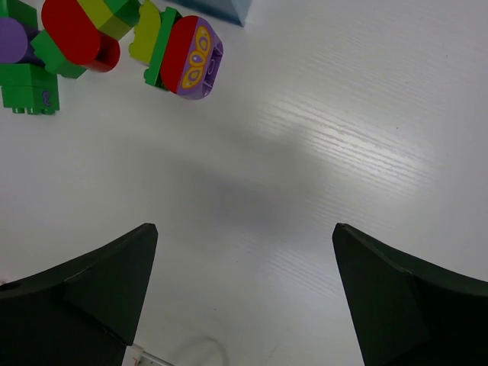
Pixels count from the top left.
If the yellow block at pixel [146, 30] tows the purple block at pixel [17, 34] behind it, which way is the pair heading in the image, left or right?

right

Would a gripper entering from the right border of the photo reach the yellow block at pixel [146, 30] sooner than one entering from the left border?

no

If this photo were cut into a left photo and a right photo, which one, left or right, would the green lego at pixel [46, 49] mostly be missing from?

right

